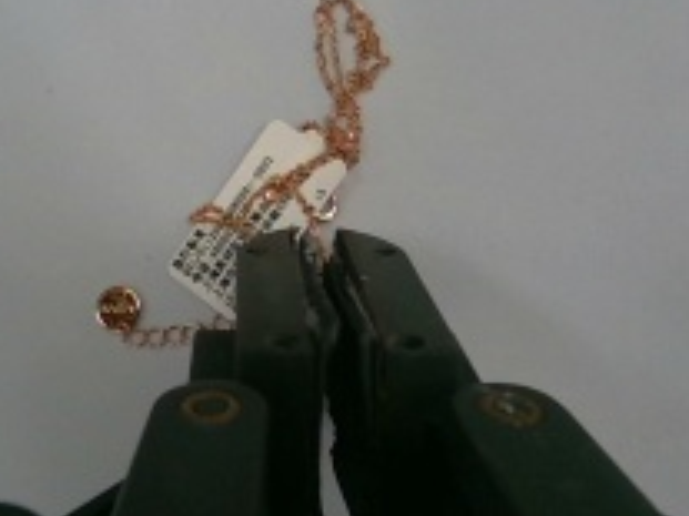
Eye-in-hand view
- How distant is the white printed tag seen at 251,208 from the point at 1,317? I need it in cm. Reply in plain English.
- In the real scene, the point at 1,317 and the white printed tag seen at 251,208 are separated by 4.5 cm, point to point.
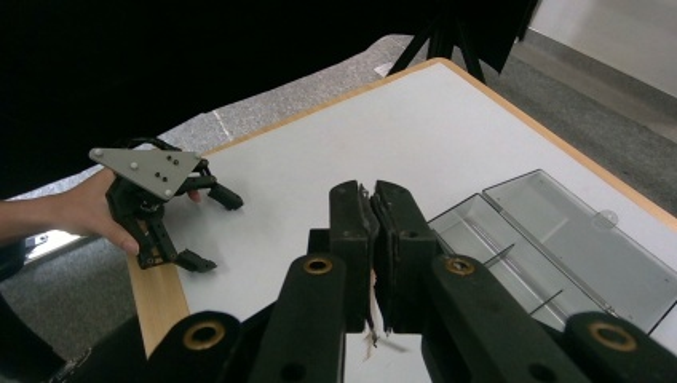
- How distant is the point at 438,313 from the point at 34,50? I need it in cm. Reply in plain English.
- In the real scene, the point at 34,50 and the point at 438,313 are separated by 120.3 cm, point to point.
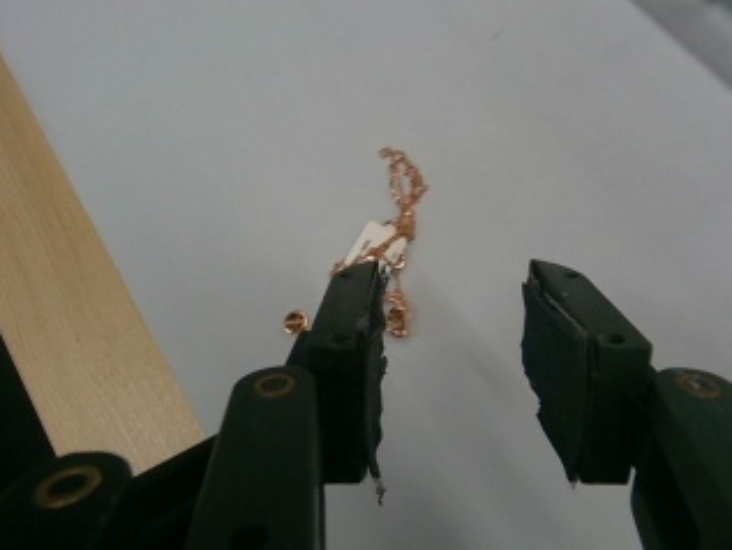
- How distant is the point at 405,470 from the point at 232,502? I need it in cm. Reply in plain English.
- In the real scene, the point at 232,502 and the point at 405,470 are separated by 10.1 cm, point to point.
